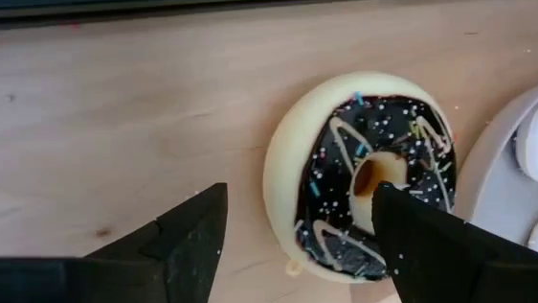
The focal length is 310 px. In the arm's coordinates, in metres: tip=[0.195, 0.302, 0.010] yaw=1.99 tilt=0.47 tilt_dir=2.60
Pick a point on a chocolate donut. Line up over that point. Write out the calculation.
Chocolate donut: pixel (367, 188)
Where the gripper would land: (302, 198)
Error right in the image ~ 0.033 m
Error up in the image ~ 0.000 m
Image right, in the arm's axes = (cos(yaw), sin(yaw)) = (cos(1.99), sin(1.99)) = (-0.407, 0.913)
Image up, in the arm's axes = (-sin(yaw), cos(yaw)) = (-0.913, -0.407)
Move = error right * image right + error up * image up = 0.033 * (-0.407, 0.913) + 0.000 * (-0.913, -0.407) = (-0.013, 0.030) m
New position = tip + move = (0.195, 0.302) + (-0.013, 0.030) = (0.182, 0.332) m
Distance to move = sqrt((-0.013)**2 + 0.030**2) = 0.033 m
Lined up before the move (within 0.02 m)? 0.033 >= 0.02, so no
